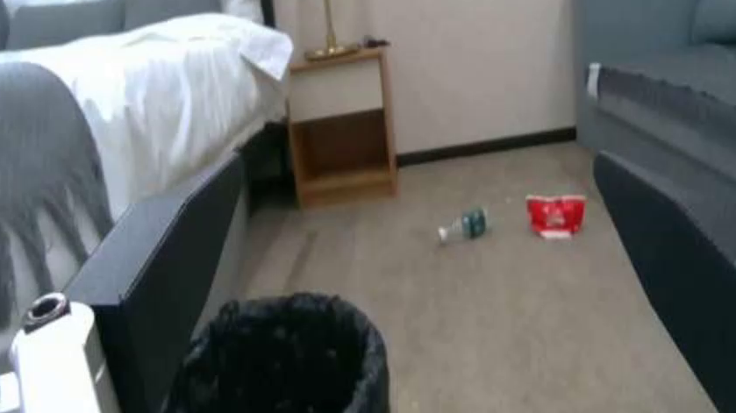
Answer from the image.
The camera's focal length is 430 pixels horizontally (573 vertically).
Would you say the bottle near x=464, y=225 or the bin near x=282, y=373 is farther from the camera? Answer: The bottle.
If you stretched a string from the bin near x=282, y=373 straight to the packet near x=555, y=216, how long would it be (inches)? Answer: 36.3 in.
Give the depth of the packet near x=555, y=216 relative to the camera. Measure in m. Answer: 1.237 m.
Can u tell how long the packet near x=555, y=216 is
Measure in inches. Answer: 6.0 in.
